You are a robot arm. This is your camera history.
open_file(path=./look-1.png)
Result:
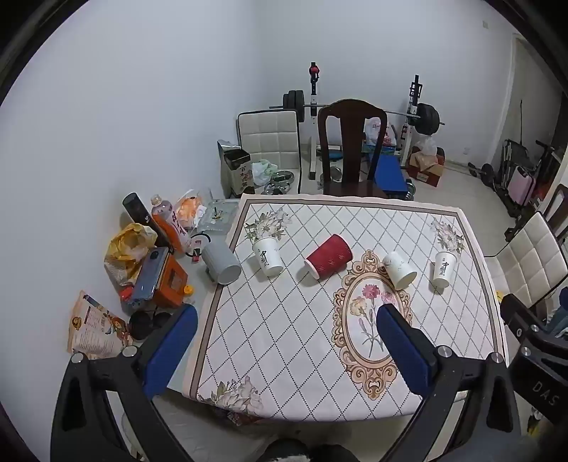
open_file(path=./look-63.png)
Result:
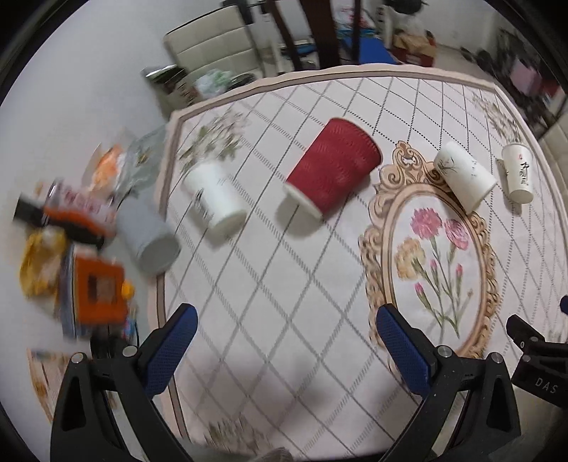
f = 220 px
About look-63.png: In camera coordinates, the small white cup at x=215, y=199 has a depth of 25.5 centimeters.
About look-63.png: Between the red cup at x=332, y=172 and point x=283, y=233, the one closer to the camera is the red cup at x=332, y=172.
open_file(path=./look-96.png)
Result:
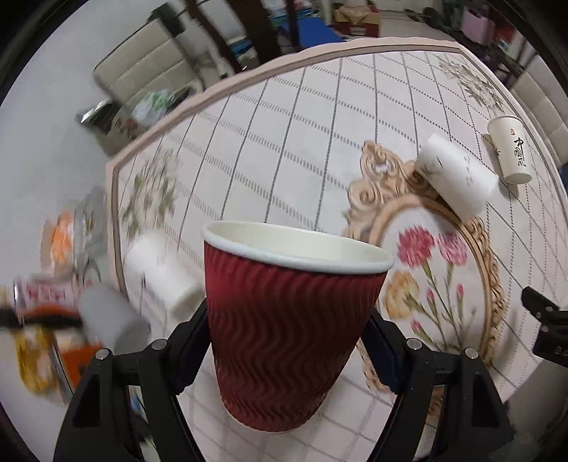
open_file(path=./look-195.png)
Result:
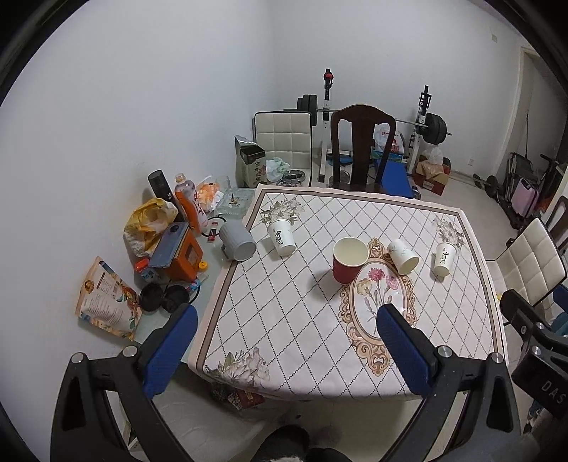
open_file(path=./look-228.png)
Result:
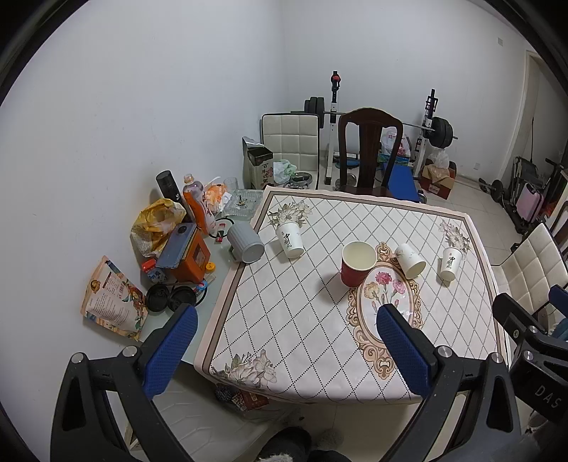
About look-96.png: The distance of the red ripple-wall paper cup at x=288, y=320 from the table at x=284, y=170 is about 21.1 centimeters.
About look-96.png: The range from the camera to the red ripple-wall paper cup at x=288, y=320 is 6.6 centimeters.
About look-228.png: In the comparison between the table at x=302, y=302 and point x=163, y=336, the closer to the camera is point x=163, y=336.
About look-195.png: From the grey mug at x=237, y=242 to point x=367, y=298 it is 37.3 centimeters.
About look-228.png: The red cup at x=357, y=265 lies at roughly 48.7 centimeters from the camera.
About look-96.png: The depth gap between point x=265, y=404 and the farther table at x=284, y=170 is 17.0 centimeters.
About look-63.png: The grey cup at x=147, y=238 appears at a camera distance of 24.9 centimeters.
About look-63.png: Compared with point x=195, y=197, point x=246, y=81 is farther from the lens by 55.3 centimeters.
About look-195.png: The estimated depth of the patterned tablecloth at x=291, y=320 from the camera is 49.9 centimeters.
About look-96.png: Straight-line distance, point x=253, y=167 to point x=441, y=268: 25.0 centimeters.
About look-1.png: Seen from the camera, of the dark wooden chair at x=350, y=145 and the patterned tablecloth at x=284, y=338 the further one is the dark wooden chair.
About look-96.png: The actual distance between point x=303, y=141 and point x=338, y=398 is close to 30.7 centimeters.
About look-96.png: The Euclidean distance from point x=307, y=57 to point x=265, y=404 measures 43.7 centimeters.
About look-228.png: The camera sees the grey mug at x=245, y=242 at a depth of 58.1 centimeters.
